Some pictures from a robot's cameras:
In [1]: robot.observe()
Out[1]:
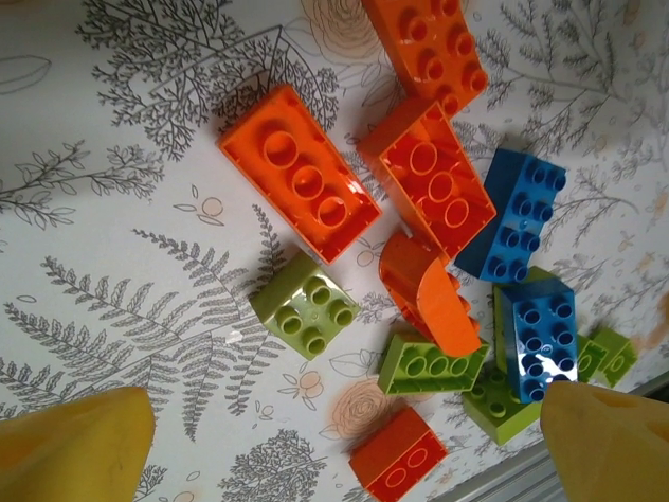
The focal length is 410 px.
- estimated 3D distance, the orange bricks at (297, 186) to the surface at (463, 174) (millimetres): 70
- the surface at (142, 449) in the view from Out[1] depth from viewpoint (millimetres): 90
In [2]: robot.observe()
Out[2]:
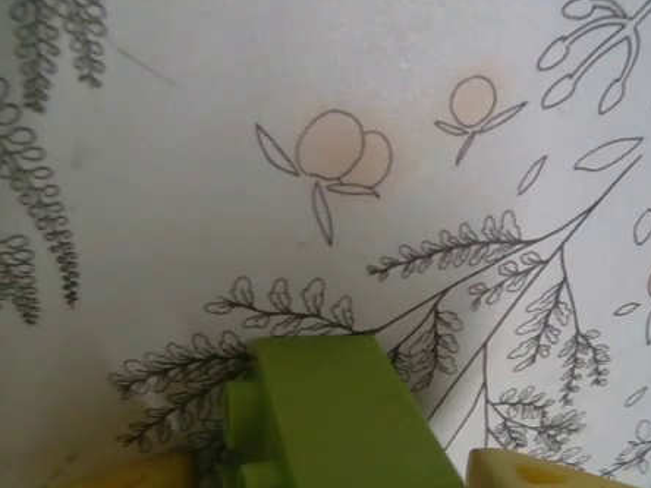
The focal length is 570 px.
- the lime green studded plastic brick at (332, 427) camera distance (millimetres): 68
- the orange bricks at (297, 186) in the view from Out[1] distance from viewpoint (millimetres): 156
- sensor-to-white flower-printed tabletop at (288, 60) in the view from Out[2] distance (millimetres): 69
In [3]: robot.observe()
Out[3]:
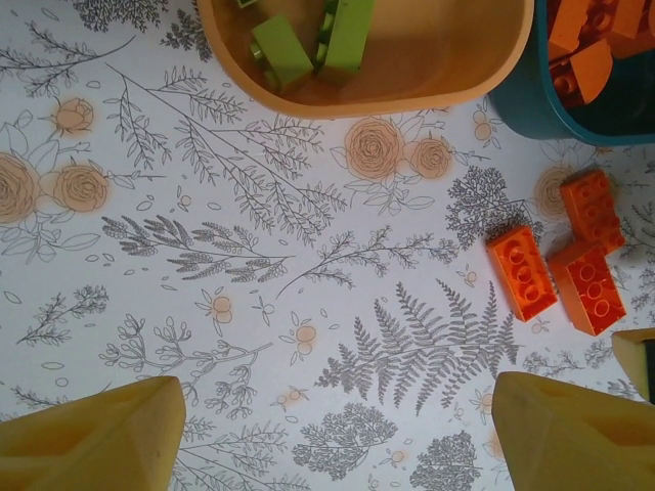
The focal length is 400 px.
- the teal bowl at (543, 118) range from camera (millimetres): 225
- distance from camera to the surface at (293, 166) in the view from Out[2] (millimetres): 75
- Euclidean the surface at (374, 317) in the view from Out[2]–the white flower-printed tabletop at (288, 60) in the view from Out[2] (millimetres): 40
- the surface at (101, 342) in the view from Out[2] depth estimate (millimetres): 78
